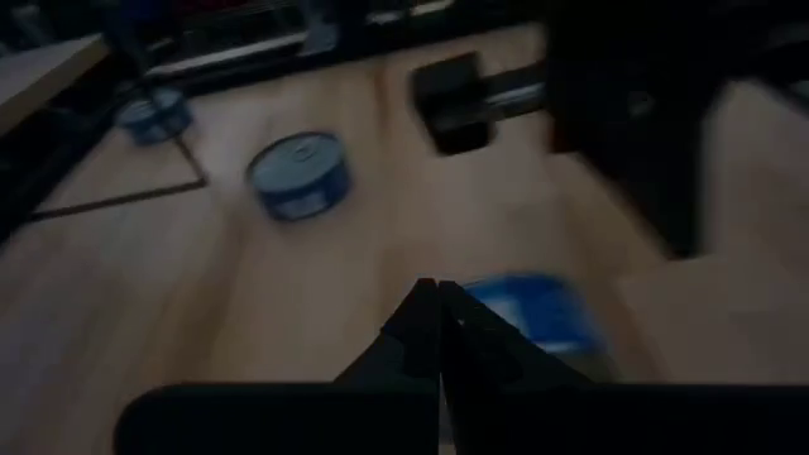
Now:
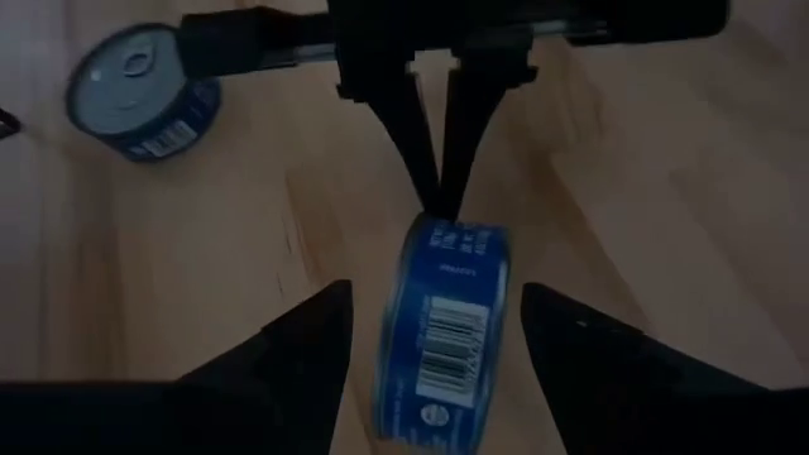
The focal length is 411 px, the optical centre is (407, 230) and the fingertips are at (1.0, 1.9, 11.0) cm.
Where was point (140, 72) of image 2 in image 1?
[302, 159]
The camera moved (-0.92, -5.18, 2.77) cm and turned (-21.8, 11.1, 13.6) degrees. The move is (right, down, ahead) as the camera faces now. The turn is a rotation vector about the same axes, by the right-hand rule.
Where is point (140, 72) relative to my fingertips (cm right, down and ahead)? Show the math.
Match in image 1: (302, 159)
Lens distortion: small
With the camera's turn undone = (302, 159) rotated by (21.8, -11.1, -13.6) degrees = (149, 10)
Shift in y = 10 - 72 = -62 px
Pixels from centre = 10 - 230 = -220 px
Depth = (focal length * move down - pixels from centre * move ahead) / shift = (411 * (-5.18) - (-220) * 2.77) / (-62) = (-2128.98 - (-609.4)) / (-62) = -1519.58 / (-62) = 24.5 cm
Right of the camera ≈ -16.1 cm
Down from the camera ≈ -9.6 cm
From the fingertips = (right, down, depth) - fingertips = (-16.1, -9.6, 24.5) - (1.0, 1.9, 11.0) = (-17.1, -11.5, 13.5) cm
Between the fingers? no
